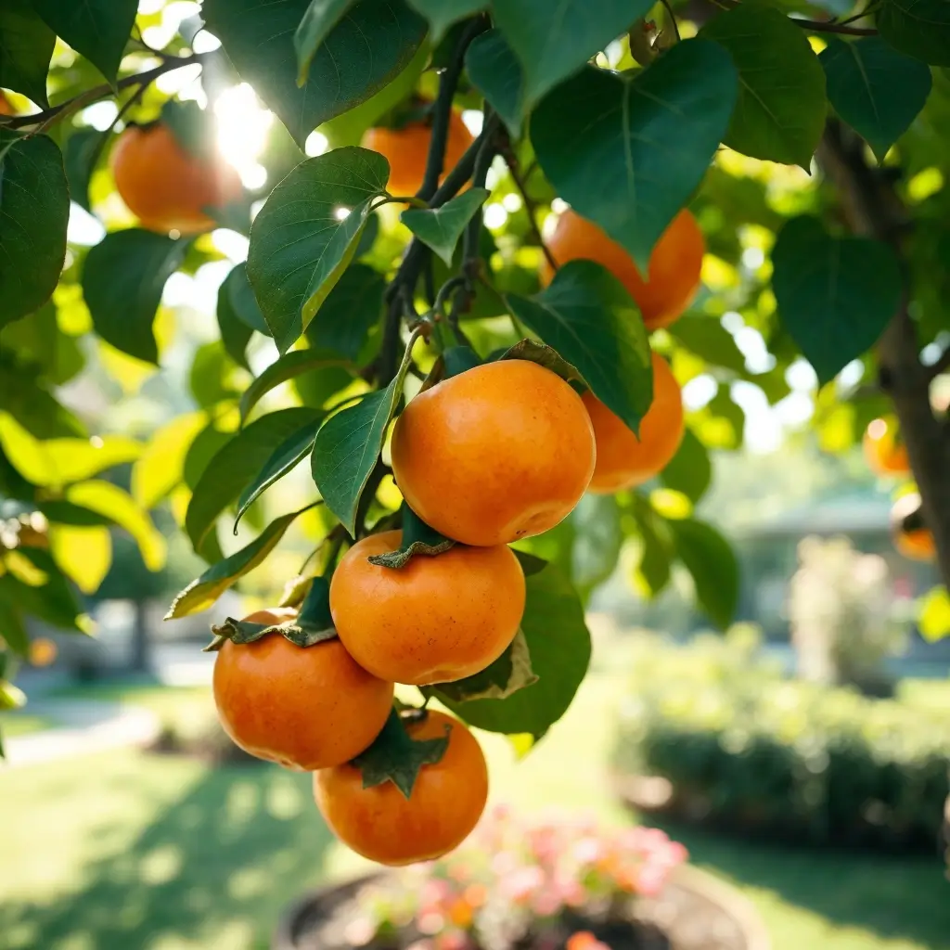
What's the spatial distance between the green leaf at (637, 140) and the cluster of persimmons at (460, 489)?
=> 139 mm
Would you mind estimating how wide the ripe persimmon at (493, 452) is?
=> 74 mm
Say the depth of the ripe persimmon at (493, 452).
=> 536 mm
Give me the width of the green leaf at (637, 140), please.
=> 74 mm
